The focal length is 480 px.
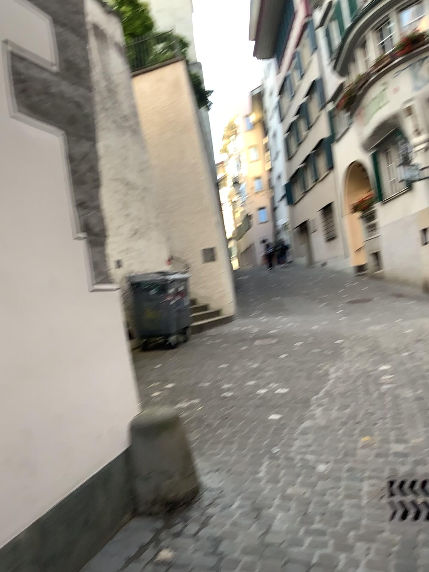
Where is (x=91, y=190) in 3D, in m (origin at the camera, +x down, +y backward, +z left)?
(-0.51, -2.73, 0.70)

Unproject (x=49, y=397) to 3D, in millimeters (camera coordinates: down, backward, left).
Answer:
(533, -2152, 743)

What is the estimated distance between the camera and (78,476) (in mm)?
2238

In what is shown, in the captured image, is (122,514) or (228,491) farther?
(228,491)

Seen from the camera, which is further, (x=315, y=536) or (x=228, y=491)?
(x=228, y=491)

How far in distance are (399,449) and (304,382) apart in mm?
1831

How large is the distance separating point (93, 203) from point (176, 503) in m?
1.71

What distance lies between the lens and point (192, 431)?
3.72 meters

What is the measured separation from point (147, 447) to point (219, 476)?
583mm

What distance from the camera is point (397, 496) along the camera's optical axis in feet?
8.01

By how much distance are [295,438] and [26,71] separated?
2806mm

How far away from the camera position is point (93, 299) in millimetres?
2588

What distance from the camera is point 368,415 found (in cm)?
366

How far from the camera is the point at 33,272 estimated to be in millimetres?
2184

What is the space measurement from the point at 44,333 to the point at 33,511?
751 mm

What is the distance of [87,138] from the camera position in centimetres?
273

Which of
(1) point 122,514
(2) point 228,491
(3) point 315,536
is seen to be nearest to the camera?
(3) point 315,536

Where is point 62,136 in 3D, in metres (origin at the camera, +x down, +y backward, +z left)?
(-0.76, -2.51, 0.80)

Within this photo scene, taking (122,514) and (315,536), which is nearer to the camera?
(315,536)

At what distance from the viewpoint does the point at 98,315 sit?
2602 mm

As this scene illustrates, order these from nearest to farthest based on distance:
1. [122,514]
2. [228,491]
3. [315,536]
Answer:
[315,536] → [122,514] → [228,491]

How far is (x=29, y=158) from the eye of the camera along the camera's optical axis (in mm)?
2250

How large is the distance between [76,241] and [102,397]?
84 cm
